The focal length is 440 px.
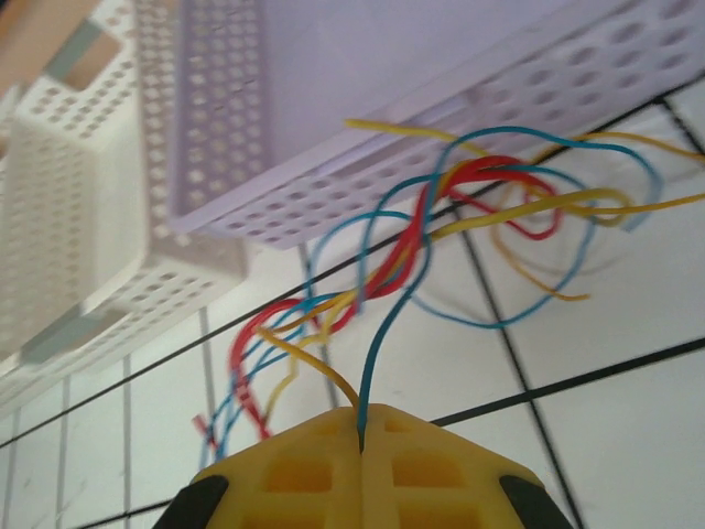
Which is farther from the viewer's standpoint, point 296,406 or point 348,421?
point 296,406

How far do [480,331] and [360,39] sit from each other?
214 millimetres

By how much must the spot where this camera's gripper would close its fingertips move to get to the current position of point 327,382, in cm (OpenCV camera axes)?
(-1.6, 3.0, 15.2)

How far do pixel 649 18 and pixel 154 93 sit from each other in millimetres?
289

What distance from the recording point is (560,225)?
0.196m

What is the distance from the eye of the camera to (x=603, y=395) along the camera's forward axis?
17.1 cm

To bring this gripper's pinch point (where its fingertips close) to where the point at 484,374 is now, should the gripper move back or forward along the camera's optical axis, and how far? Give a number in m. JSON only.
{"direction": "forward", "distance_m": 0.106}

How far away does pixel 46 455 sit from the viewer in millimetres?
398

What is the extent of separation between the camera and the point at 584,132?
201 millimetres

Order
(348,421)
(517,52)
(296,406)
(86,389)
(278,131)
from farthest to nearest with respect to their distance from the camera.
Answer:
(86,389) → (278,131) → (296,406) → (517,52) → (348,421)

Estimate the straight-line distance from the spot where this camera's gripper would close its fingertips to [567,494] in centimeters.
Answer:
12.5

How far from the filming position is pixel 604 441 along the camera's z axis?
6.58 inches

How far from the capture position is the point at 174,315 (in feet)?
1.037

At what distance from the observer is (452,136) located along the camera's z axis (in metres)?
0.188

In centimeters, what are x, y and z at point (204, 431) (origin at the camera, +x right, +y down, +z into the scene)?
(-9.9, 10.9, 29.1)

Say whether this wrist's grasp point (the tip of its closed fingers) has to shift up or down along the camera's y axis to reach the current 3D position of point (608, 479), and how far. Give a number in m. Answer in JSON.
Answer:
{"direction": "down", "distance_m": 0.046}

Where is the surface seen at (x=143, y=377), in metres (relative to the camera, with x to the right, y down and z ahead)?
(-0.166, 0.086, 0.344)

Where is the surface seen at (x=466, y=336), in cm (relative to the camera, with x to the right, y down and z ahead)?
(5.5, 3.2, 20.8)

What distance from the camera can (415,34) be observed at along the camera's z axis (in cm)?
26.9

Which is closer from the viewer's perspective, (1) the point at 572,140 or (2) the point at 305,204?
(1) the point at 572,140

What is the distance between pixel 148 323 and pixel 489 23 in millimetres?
293

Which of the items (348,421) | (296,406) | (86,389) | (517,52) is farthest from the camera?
(86,389)

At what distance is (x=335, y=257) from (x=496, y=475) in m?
0.208

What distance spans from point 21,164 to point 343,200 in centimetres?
37.4

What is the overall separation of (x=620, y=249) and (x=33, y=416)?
1.718 feet

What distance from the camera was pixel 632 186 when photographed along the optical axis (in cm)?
18.4

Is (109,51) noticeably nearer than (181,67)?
No
